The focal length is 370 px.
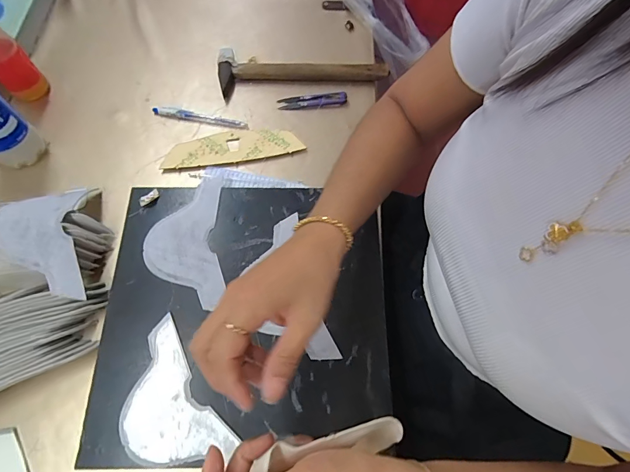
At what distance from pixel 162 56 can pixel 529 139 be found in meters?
0.559

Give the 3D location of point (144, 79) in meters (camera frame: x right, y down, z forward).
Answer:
(-0.256, -0.234, 0.556)

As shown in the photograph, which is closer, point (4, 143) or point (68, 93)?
point (4, 143)

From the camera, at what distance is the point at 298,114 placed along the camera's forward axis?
538 mm

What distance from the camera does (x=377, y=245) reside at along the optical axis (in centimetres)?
44.3

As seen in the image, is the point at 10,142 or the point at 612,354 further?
the point at 10,142

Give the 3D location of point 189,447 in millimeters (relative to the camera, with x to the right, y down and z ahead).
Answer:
(-119, 201, 353)

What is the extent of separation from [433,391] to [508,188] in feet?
0.908

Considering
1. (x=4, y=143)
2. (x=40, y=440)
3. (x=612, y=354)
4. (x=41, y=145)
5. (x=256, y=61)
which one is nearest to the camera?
(x=612, y=354)

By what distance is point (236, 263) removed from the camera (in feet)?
1.396

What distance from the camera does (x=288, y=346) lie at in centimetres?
24.9

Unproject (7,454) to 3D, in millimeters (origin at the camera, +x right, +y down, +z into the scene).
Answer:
(-302, 215, 366)

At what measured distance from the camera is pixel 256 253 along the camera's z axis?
433 mm

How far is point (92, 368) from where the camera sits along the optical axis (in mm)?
388

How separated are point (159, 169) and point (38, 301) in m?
0.208

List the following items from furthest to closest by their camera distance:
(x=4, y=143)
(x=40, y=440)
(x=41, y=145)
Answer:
(x=41, y=145) > (x=4, y=143) > (x=40, y=440)

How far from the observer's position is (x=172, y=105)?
0.531 m

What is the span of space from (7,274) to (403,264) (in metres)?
0.443

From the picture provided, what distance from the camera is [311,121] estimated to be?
1.748 ft

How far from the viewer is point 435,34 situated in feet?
3.092

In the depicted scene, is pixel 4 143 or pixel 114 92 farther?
pixel 114 92

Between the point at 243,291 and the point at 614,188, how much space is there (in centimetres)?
22.0

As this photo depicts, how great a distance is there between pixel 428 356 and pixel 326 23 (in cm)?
53.6
